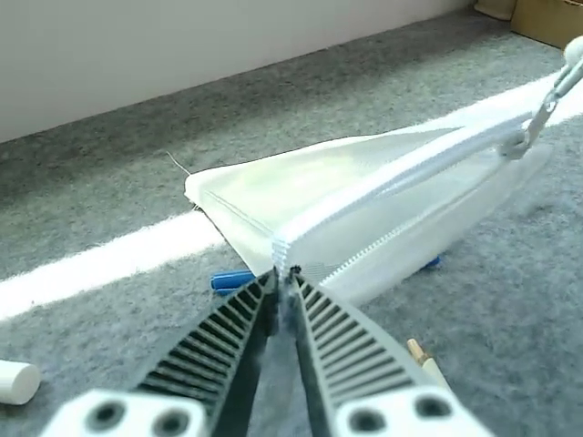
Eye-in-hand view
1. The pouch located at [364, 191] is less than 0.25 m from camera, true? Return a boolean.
true
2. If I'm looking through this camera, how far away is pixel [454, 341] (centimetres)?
I'd say 21.5 cm.
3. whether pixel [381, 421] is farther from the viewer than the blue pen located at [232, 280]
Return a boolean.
false
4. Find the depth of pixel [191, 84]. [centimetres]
Estimated at 44.8 cm.
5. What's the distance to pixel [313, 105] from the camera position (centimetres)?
The depth is 40.0 cm.
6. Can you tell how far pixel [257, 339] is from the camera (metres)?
Its depth is about 0.110 m.
